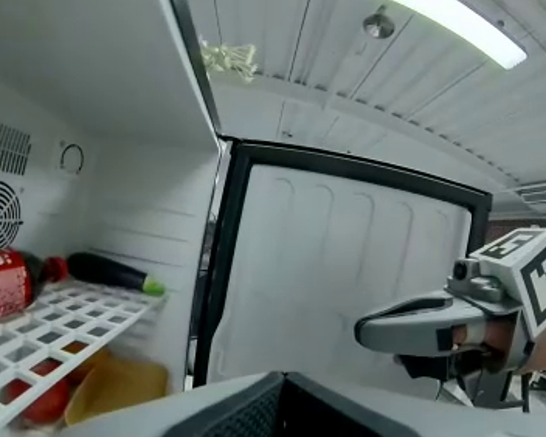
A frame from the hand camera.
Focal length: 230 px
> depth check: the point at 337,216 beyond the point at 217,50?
Yes.
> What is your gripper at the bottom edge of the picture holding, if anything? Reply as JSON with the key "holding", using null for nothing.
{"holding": null}
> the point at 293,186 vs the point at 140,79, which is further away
The point at 293,186.
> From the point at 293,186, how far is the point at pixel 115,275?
30 cm.
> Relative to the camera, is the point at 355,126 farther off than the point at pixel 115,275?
Yes.
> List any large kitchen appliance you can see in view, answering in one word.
Fridge
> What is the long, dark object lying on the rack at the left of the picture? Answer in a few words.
An eggplant with a green end
